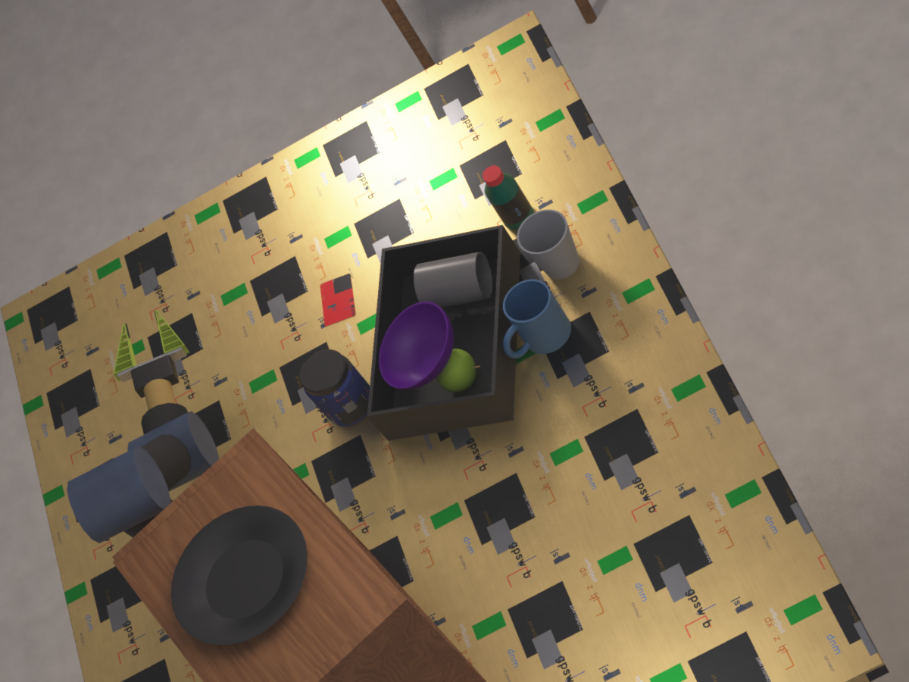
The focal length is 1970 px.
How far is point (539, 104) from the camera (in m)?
3.180
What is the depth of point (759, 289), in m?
3.928
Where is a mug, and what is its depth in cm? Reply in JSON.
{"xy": [454, 280], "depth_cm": 292.8}
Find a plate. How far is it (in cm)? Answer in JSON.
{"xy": [238, 575], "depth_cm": 246.2}
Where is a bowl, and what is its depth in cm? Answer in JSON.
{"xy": [416, 346], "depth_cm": 293.6}
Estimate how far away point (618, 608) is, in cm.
264.2
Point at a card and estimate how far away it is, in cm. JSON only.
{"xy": [337, 299], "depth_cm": 312.6}
